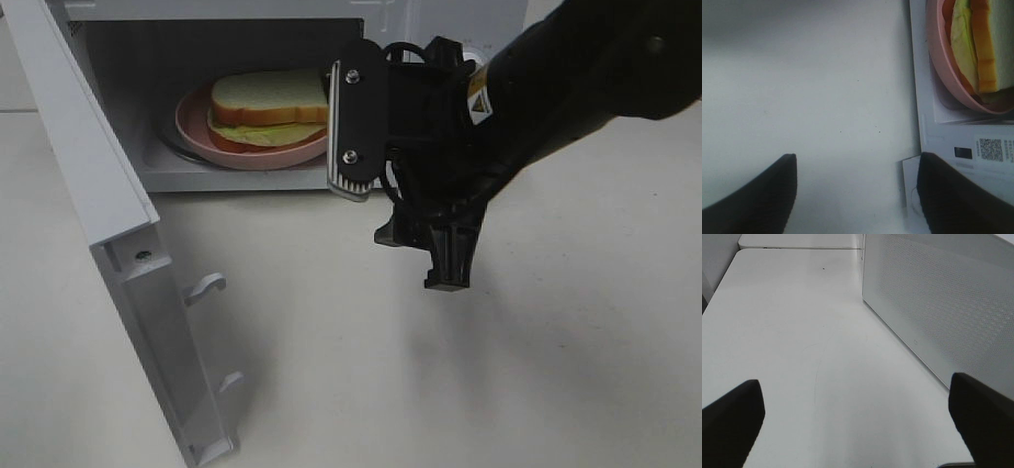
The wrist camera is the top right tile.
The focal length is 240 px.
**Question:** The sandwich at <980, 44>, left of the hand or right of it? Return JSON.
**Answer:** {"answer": "right"}

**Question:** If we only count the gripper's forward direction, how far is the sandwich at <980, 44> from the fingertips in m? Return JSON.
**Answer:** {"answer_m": 0.202}

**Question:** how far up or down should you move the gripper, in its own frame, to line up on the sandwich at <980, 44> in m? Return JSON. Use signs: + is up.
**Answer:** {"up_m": 0.038}

